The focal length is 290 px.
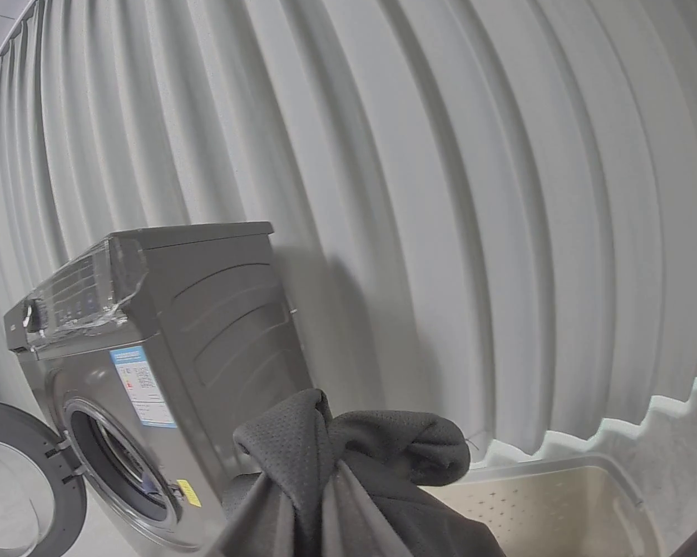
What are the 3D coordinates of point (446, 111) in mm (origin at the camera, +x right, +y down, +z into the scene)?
(253, -415, 666)

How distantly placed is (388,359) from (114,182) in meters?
1.131

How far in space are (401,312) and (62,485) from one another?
3.192 ft

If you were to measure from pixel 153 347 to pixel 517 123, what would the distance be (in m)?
0.853

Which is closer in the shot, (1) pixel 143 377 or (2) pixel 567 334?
(1) pixel 143 377

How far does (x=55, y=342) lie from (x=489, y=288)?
3.076ft

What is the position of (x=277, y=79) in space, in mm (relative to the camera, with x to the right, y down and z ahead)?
(-182, -577, 726)

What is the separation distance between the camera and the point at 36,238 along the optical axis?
0.947 m

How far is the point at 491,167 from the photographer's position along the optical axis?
0.662m

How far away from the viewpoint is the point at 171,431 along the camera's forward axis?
278mm

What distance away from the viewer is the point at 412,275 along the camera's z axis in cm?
79.3

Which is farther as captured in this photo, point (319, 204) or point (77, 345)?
point (319, 204)

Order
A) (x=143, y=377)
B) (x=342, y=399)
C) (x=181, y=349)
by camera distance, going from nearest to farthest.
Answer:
(x=143, y=377), (x=181, y=349), (x=342, y=399)

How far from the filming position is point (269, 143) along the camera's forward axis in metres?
0.743

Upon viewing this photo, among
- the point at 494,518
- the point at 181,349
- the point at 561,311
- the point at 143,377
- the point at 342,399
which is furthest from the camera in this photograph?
the point at 342,399

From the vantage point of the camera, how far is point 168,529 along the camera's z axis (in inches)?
14.56

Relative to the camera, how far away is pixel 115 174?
836 millimetres

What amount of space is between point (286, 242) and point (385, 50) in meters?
0.561

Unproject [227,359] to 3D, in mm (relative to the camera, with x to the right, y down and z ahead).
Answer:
(-176, 118, 389)

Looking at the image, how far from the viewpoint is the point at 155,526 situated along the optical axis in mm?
384

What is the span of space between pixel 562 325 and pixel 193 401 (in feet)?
2.872

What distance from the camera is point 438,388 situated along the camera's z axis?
82.0 centimetres

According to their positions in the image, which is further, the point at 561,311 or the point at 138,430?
the point at 561,311
